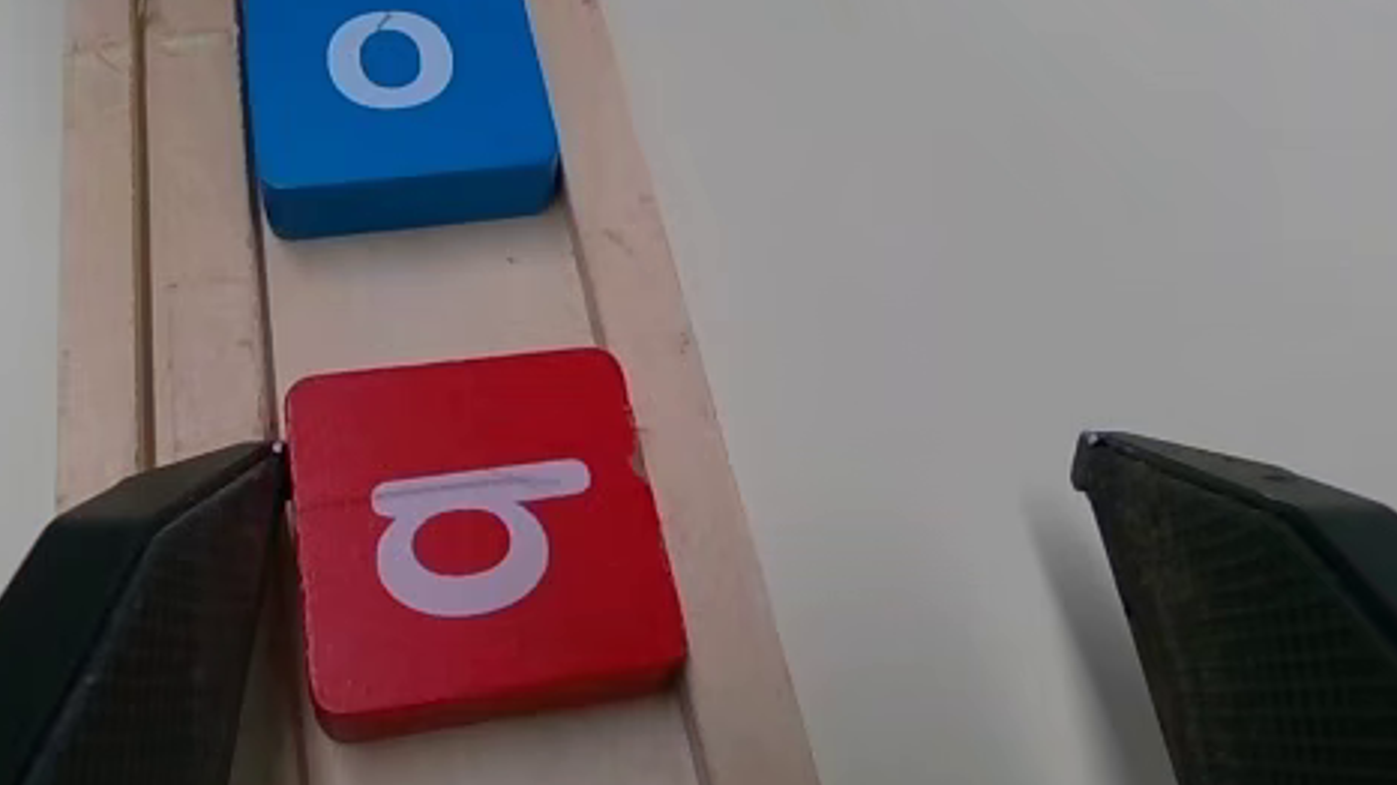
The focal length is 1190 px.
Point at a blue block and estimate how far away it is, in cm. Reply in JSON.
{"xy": [394, 82], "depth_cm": 13.0}
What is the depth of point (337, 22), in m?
0.133
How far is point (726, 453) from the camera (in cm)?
12.2
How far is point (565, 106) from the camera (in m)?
0.140
